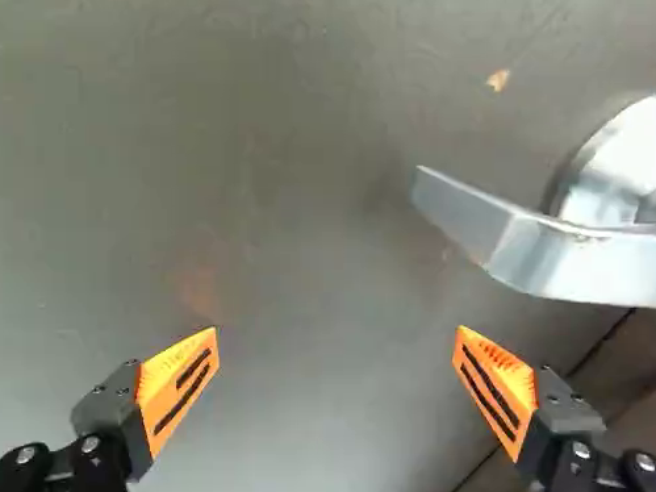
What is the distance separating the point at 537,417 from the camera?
4.35 inches

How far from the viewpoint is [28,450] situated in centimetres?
9.9

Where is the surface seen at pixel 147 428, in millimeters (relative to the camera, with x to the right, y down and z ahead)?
(-70, 71, 118)

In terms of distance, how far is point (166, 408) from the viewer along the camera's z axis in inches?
5.18

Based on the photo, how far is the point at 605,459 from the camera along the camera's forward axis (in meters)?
0.101

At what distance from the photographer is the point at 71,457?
0.097 metres

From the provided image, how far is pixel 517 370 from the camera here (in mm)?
135

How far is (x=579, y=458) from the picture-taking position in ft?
0.319

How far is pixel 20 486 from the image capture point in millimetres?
87

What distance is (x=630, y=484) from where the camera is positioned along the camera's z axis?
92 mm
